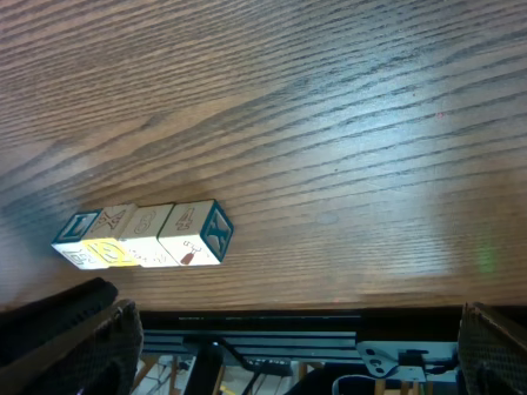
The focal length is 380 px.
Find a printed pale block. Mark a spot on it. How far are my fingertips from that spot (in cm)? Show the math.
Where the fingertips would meet: at (296, 321), depth ~ 9.5 cm
Printed pale block: at (138, 240), depth ~ 23.9 cm
Forward = object depth - fingertip depth = 23.9 - 9.5 = 14.4 cm
Right of the fingertips ~ -10.0 cm
Down from the fingertips ~ 0.2 cm
Total distance = sqrt(forward**2 + right**2 + down**2) = sqrt(14.4**2 + (-10.0)**2 + 0.2**2) = 17.5 cm
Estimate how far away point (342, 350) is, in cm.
32.3
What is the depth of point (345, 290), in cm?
29.1
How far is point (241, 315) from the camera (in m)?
0.35
